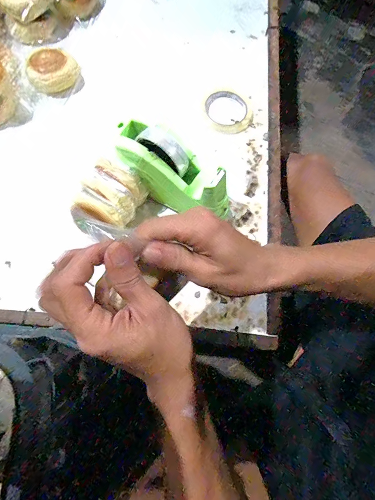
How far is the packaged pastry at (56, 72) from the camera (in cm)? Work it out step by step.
Edge pixels: (25, 71), (80, 71)
Physical size ≈ 10.5 cm
Size in the image = 80 - 25 = 55 px
Focal length ≈ 280 px
Depth = focal length × physical size / size in the image = 280 × 10.5 / 55 = 53.5 cm
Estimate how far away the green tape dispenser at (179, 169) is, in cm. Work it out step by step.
Edge pixels: (119, 132), (229, 213)
Physical size ≈ 21.2 cm
Size in the image = √((229 - 119)² + (213 - 132)²) = 137 px
Depth = focal length × physical size / size in the image = 280 × 21.2 / 137 = 43.3 cm
